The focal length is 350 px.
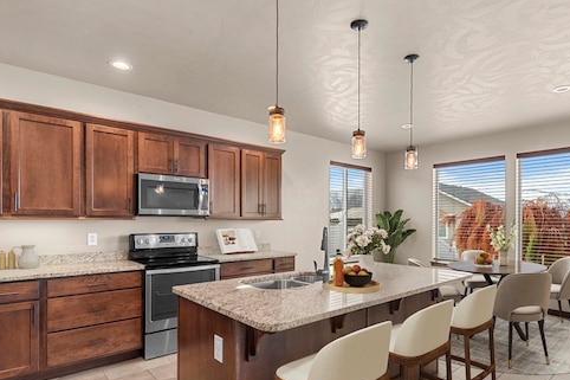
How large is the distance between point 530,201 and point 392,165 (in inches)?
96.9

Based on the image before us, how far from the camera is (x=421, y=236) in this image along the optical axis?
6.27 metres

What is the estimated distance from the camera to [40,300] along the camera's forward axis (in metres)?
2.91

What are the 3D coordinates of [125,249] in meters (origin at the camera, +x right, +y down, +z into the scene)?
(-1.72, 0.65, 3.87)

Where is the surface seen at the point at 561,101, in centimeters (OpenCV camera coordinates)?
(313, -100, 389)

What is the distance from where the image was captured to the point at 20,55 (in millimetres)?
3132

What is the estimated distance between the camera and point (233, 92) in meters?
3.89

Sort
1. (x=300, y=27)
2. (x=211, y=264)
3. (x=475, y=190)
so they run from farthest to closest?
(x=475, y=190), (x=211, y=264), (x=300, y=27)

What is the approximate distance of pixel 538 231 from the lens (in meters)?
4.90

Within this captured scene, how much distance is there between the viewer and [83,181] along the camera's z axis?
136 inches

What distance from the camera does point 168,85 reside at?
3758 millimetres

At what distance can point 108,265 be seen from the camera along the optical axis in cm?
339

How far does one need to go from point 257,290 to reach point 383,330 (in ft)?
2.77

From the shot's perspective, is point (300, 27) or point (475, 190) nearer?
point (300, 27)

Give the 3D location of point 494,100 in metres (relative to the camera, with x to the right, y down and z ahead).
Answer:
(2.38, -1.01, 3.92)

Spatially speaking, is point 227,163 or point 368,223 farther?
point 368,223

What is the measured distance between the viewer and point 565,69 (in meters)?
3.09

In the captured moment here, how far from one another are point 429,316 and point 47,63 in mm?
3670

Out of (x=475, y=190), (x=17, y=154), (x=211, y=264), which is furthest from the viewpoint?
(x=475, y=190)

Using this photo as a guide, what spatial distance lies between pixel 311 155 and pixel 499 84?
9.25 ft

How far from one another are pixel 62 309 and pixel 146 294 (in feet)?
2.19

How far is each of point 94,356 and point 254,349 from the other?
2.21m

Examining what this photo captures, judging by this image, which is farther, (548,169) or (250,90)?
(548,169)
